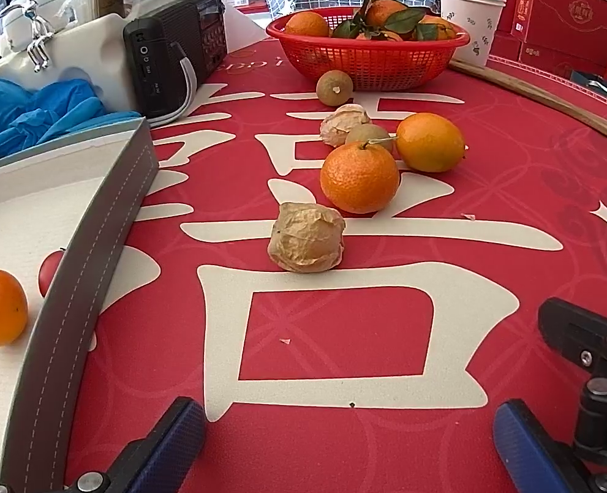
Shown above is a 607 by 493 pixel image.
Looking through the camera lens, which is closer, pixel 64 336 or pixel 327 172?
pixel 64 336

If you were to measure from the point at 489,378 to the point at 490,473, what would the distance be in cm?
3.4

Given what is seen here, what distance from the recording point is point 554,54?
40.05 inches

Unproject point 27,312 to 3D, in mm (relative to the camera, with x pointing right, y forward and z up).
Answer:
(-128, 137, -24)

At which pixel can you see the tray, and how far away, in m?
[70, 274], 0.125 m

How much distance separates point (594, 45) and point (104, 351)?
1609mm

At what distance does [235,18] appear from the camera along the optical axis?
390 millimetres

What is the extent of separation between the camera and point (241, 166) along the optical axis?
8.37 inches

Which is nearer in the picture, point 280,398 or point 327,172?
point 280,398

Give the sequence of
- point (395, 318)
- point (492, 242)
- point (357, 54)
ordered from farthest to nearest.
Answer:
point (357, 54)
point (492, 242)
point (395, 318)

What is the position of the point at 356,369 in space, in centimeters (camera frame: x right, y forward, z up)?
(1.7, 12.1, -4.1)

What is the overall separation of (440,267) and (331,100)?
15.7cm

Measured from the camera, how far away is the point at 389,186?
0.161m

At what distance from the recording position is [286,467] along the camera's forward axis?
0.325 ft

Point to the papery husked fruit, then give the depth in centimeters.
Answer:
[306,239], 13.8 centimeters

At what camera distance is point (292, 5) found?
1246 millimetres

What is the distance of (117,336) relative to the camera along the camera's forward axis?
13.8 cm

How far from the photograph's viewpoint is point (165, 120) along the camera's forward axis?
268 millimetres

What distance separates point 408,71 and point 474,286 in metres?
0.186

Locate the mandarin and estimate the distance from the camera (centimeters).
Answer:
[359,177], 15.6 centimeters
